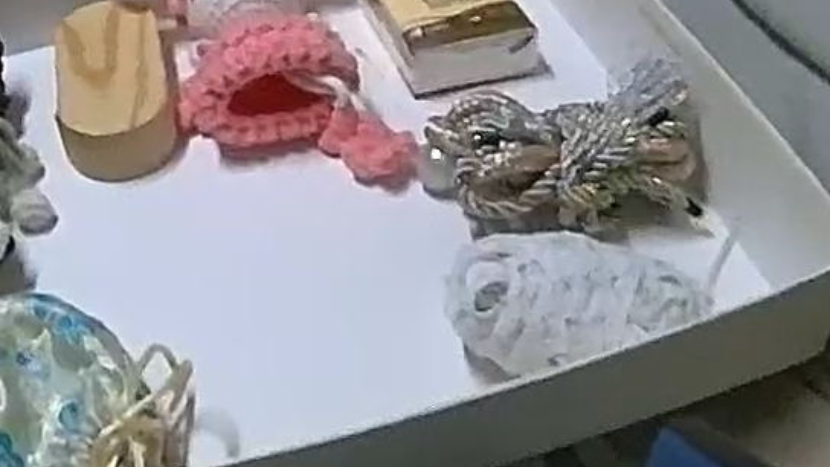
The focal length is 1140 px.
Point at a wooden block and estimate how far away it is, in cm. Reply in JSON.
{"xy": [115, 93], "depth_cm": 43.3}
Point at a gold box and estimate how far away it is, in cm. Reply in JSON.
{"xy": [446, 6], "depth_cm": 45.5}
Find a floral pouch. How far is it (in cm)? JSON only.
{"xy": [25, 420], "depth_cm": 32.1}
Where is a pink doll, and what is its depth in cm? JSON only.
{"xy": [269, 45], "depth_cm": 40.9}
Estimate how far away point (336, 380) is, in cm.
35.5
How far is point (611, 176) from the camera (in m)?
0.375
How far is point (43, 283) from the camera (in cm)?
39.3
